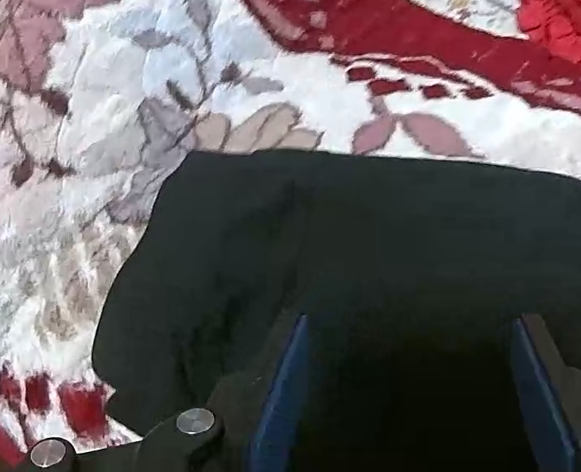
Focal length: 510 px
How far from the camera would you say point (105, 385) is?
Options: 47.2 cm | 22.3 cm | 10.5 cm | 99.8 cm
22.3 cm
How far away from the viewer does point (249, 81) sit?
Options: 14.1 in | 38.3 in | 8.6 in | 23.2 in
14.1 in
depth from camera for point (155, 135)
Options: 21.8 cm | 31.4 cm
31.4 cm
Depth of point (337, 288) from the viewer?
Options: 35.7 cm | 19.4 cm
19.4 cm
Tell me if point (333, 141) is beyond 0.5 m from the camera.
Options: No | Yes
No
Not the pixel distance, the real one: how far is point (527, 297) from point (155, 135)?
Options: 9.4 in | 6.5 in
9.4 in
